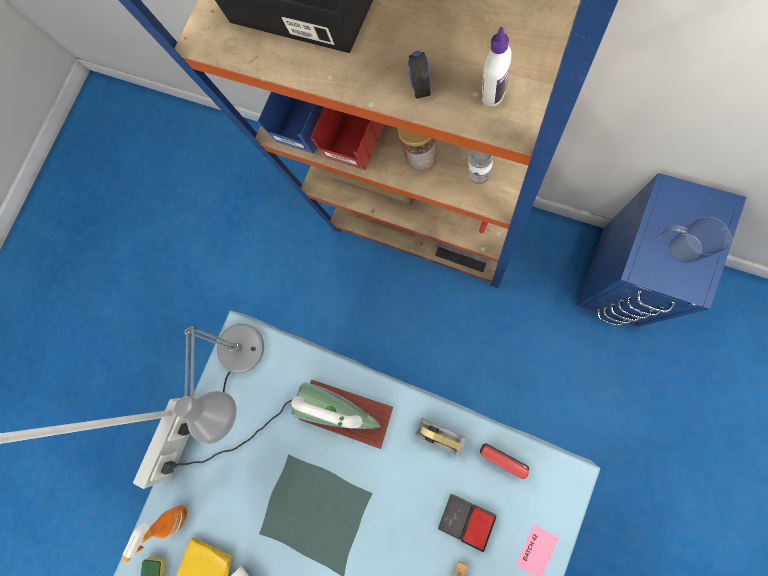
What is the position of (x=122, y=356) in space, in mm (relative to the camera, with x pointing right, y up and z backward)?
(-1433, -375, -2473)

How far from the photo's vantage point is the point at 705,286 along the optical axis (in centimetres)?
146.2

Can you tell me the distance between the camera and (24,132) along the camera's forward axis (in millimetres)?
2652

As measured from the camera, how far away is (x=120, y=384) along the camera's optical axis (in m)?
2.445

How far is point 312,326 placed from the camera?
2.316 metres

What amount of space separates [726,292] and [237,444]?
2.139m

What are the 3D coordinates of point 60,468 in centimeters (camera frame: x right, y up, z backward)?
(-173.5, -96.8, -242.0)

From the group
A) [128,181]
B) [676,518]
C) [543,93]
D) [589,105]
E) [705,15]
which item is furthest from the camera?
[128,181]

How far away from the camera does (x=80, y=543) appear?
7.632 ft

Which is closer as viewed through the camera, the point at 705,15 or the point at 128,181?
the point at 705,15

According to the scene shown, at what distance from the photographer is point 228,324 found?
1597 millimetres

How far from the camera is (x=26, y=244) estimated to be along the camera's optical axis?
271.5 centimetres

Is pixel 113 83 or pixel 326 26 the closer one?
pixel 326 26

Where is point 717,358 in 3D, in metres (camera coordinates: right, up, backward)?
(1.457, -0.308, -1.972)

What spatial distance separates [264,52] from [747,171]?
4.725 feet

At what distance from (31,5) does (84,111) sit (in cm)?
63.0

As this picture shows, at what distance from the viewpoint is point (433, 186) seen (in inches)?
52.61

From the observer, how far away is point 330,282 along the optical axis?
234.0cm

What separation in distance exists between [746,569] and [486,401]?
1191 mm

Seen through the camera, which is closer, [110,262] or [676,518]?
[676,518]

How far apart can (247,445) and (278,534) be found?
0.966ft

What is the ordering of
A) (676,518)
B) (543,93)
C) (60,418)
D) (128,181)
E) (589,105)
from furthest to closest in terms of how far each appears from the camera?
1. (128,181)
2. (60,418)
3. (676,518)
4. (589,105)
5. (543,93)

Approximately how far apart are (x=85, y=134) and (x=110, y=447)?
1.876m
